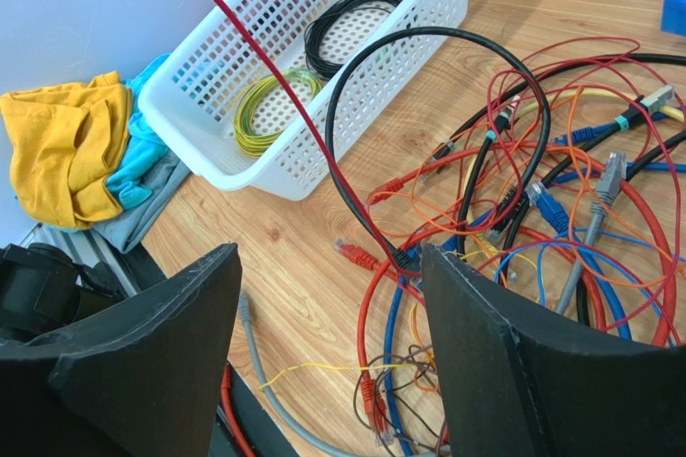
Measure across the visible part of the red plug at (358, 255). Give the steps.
Actual size: about 4.5 cm
Opposite edges: (334, 243), (378, 265)
Size in pixels = sqrt((378 - 334)^2 + (265 - 243)^2) = 49 px
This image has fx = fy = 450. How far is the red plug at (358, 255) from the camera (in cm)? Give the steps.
Distance from the camera = focal length * actual size / size in pixels = 450 * 4.5 / 49 = 41.3 cm
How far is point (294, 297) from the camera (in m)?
0.412
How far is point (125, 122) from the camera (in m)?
0.587
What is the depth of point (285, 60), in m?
0.585
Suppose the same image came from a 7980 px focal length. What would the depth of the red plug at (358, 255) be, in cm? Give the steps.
Distance from the camera = focal length * actual size / size in pixels = 7980 * 4.5 / 49 = 732.9 cm
